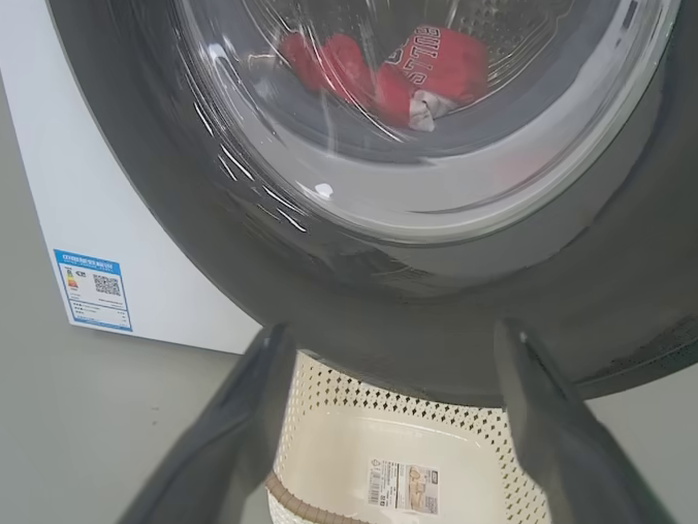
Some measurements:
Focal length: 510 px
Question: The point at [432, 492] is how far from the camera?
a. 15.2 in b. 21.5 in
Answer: b.

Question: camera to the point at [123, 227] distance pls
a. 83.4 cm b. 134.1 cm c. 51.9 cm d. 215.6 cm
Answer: c.

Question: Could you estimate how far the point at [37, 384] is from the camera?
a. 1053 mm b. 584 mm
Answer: b.

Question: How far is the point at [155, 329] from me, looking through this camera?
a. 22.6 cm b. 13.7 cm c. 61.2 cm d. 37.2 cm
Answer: c.

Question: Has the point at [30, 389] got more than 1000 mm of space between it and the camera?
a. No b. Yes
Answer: a.

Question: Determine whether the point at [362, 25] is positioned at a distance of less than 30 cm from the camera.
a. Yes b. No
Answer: b.

